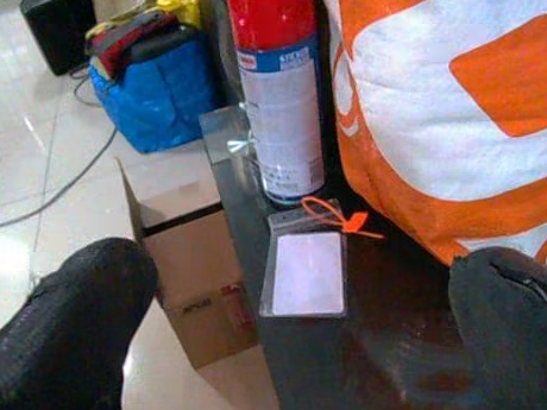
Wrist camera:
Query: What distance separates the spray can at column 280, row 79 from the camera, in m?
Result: ~0.355 metres
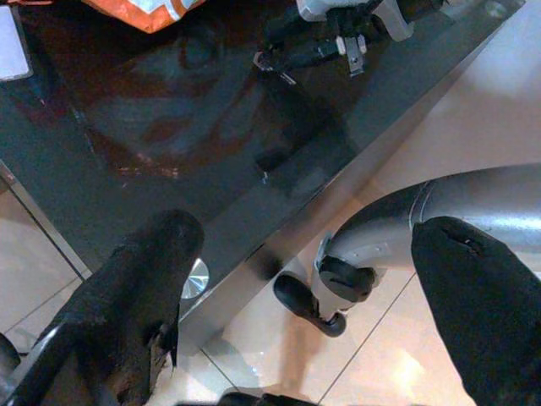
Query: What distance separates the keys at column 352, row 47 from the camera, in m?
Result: ~0.217 metres
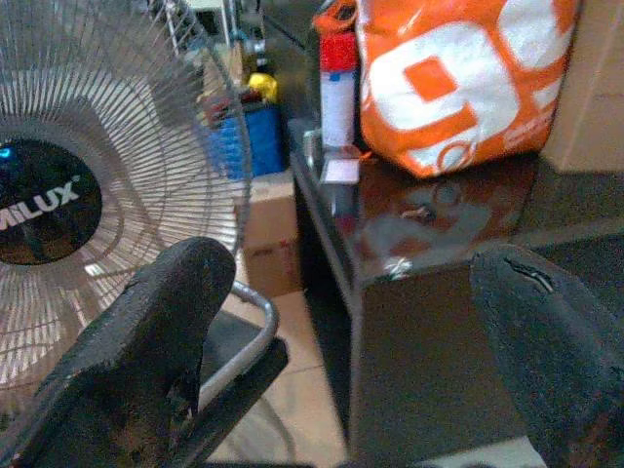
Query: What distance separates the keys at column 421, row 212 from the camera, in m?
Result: ~0.554 metres
